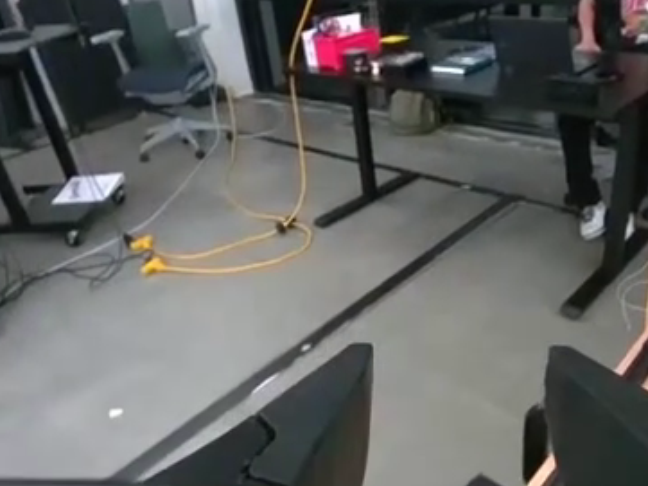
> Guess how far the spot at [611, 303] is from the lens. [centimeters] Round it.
Estimated at 210 centimeters.
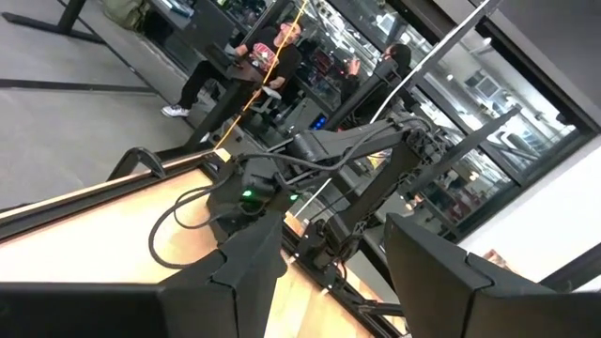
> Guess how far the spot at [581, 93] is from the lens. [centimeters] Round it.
Estimated at 290 centimeters.
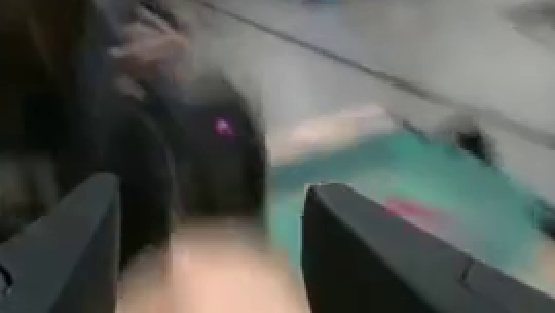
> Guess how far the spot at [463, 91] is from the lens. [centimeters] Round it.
Estimated at 359 centimeters.
